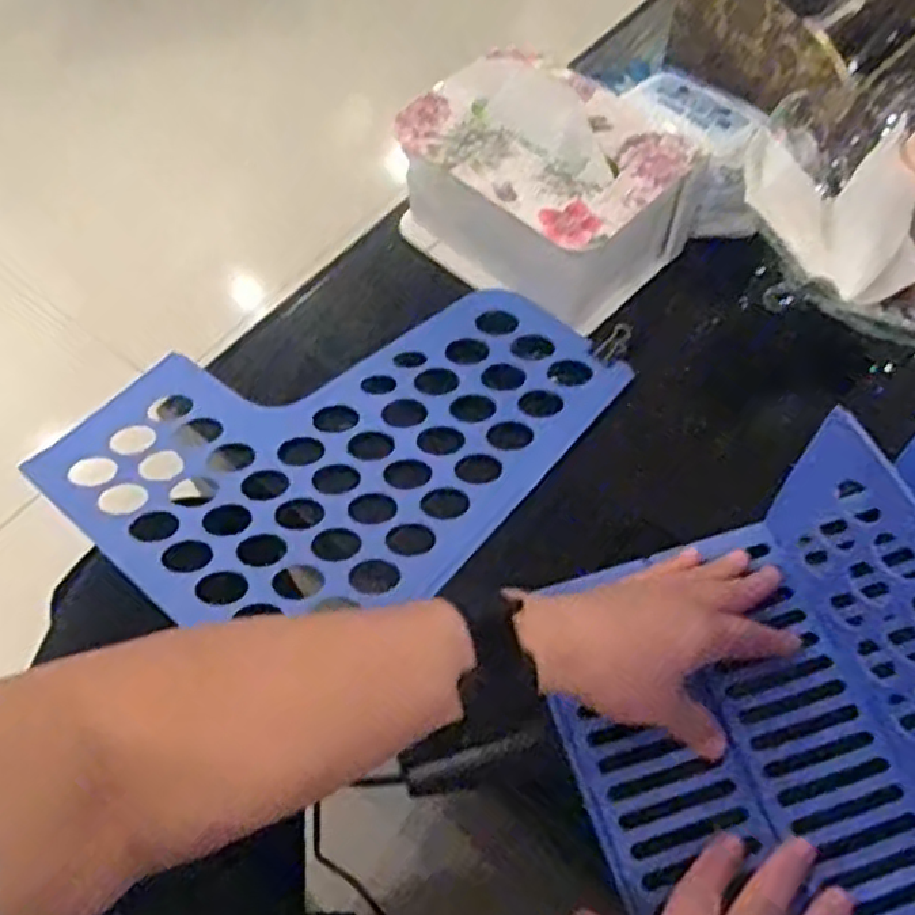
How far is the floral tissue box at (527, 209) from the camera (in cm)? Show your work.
Edges: (398, 116), (677, 254)
Actual span ≈ 20.8 cm
Span in pixels = √((677 − 398)² + (254 − 116)²) = 311 px
Focal length ≈ 870 px
Distance from the camera = focal length × actual span / span in pixels = 870 × 20.8 / 311 = 58.2 cm
